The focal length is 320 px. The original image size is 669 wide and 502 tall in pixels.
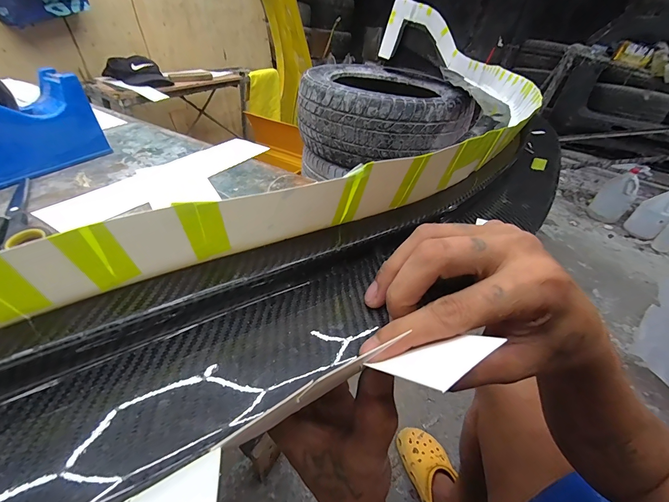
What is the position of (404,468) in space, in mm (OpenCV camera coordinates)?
(175, 547, 804)

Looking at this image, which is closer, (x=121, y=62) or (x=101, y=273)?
(x=101, y=273)

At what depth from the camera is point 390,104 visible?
0.90 m

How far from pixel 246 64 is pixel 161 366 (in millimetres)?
2179

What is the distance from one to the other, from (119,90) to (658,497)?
1541 millimetres

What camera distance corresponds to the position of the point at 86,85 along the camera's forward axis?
117.0 cm

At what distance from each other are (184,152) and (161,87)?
3.381ft

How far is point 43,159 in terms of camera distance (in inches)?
13.22

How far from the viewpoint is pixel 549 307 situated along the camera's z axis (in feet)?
0.48

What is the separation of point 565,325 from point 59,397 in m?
0.23

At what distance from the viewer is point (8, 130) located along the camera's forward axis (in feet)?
1.01

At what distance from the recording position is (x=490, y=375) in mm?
158

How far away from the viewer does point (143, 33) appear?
1.44 m

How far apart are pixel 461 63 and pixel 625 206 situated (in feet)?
5.18

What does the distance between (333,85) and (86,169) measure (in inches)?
30.71

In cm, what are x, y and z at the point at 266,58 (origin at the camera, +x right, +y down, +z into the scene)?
(-43.4, -122.6, 203.9)

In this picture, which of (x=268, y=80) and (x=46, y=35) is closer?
(x=46, y=35)

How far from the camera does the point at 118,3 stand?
4.331 ft

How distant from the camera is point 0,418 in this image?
128 millimetres

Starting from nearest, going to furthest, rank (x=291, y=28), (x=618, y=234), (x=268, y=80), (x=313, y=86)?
1. (x=313, y=86)
2. (x=268, y=80)
3. (x=618, y=234)
4. (x=291, y=28)

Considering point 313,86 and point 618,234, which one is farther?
point 618,234

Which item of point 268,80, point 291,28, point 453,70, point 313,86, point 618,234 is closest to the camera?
point 313,86

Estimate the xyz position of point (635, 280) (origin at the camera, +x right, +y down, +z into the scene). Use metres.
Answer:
(1.466, 0.143, 1.557)
